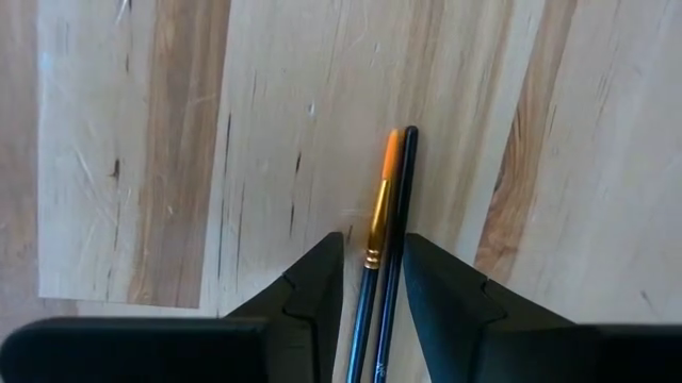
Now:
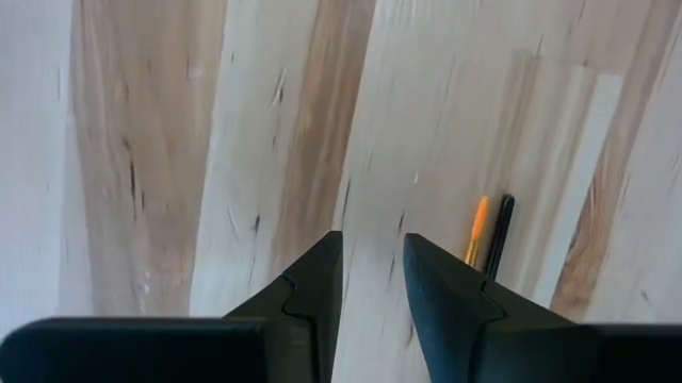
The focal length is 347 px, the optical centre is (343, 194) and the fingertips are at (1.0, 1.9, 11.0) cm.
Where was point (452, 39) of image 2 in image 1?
out of view
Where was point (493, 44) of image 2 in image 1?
out of view
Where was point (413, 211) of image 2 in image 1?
[312, 150]
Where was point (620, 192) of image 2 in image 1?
[546, 126]
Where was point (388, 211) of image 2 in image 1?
[281, 151]
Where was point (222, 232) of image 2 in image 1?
[71, 181]
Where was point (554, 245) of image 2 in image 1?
[478, 187]
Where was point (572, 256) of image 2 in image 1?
[498, 200]
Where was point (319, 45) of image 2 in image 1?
out of view
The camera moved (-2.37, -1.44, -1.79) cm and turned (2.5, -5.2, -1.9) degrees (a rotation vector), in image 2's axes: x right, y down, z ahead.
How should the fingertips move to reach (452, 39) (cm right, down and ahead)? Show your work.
Match in image 1: out of view, so can't triangulate
Depth by eye: about 10.9 cm
Right of the camera = (x - centre x) * depth / focal length = (452 - 343) * 10.9 / 347 = 3.4 cm
Down from the camera = (y - centre y) * depth / focal length = (39 - 194) * 10.9 / 347 = -4.9 cm
From the fingertips = (right, down, depth) - fingertips = (3.4, -4.9, 10.9) - (1.0, 1.9, 11.0) = (2.4, -6.8, -0.1) cm
Is that point where the fingertips would close? no
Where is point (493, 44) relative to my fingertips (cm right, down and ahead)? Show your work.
Match in image 1: out of view, so can't triangulate
Depth by eye: about 11.0 cm
Right of the camera = (x - centre x) * depth / focal length = (493 - 343) * 11.0 / 347 = 4.8 cm
Down from the camera = (y - centre y) * depth / focal length = (44 - 194) * 11.0 / 347 = -4.8 cm
From the fingertips = (right, down, depth) - fingertips = (4.8, -4.8, 11.0) - (1.0, 1.9, 11.0) = (3.8, -6.7, 0.0) cm
Is that point where the fingertips would close? no
